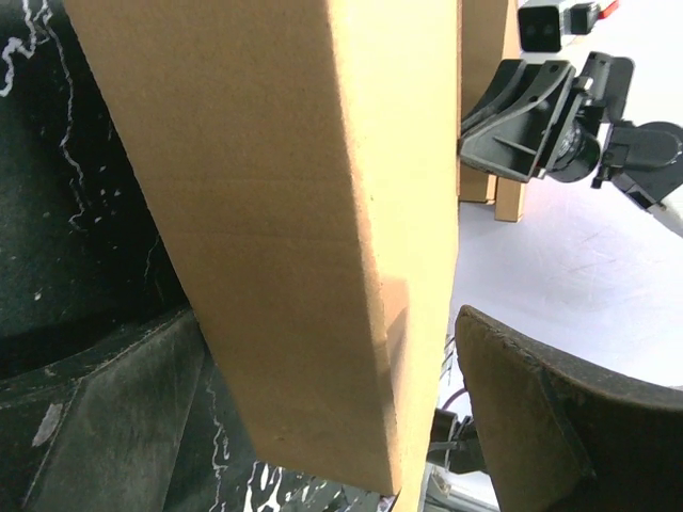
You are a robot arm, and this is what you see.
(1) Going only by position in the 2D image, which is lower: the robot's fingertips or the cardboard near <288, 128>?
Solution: The robot's fingertips.
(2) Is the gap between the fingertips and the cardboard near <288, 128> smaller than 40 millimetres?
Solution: No.
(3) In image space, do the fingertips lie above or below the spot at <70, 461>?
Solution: Above.
